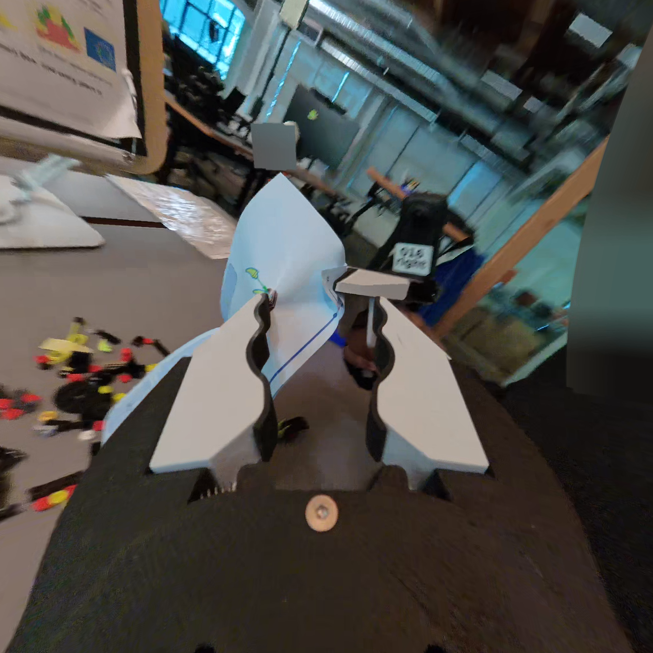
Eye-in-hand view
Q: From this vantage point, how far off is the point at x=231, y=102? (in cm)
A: Approx. 320.8 cm.
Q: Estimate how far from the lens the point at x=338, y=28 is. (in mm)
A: Approx. 4595 mm.
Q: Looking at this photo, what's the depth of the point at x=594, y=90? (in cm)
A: Approx. 285.5 cm.
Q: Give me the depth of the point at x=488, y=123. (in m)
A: Approx. 4.251 m.
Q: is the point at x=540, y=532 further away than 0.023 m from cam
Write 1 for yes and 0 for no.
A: 1
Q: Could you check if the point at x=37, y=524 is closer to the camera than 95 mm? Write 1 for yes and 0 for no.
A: 0
